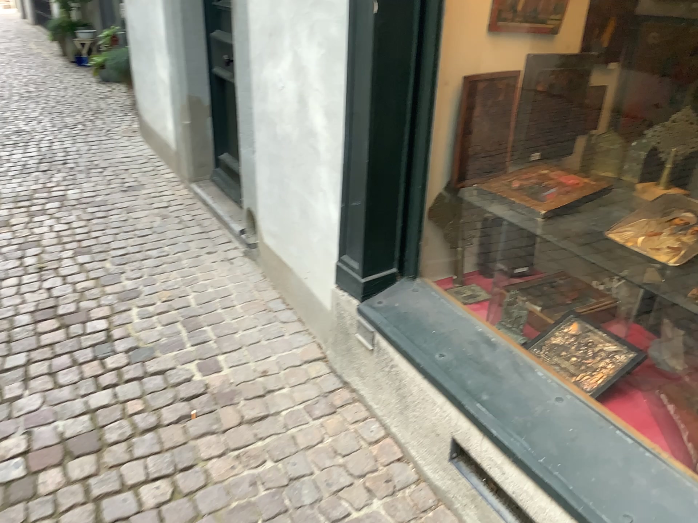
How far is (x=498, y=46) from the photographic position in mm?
1899

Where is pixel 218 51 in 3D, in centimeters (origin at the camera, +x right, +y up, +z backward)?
(-79, 133, -369)

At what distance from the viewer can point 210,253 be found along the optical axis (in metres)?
3.28

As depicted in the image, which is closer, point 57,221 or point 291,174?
point 291,174

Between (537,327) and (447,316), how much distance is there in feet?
0.96

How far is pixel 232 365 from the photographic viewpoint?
2.35 m

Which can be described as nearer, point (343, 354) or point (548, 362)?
point (548, 362)

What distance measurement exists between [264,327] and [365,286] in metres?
0.70

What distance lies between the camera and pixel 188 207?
3896 millimetres

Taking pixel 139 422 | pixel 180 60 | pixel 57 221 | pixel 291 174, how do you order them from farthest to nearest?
1. pixel 180 60
2. pixel 57 221
3. pixel 291 174
4. pixel 139 422

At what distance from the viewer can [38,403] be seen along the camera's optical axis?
2.15 meters

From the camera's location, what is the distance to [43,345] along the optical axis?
8.12 feet

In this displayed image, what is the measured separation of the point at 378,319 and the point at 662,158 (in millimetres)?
1016

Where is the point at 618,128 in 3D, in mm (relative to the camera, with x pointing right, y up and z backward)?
(1094, 531, -2307)

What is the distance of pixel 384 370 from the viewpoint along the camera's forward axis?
2.00m

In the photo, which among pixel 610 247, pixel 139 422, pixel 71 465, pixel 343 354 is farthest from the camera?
pixel 343 354

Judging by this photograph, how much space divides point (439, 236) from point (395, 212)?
0.72ft

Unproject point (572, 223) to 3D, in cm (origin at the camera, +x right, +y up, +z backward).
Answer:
(65, 11, -165)

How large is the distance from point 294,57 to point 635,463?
181cm

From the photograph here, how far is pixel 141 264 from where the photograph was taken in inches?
124

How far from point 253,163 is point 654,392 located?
7.32ft

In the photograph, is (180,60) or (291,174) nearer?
(291,174)

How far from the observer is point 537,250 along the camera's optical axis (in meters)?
1.83
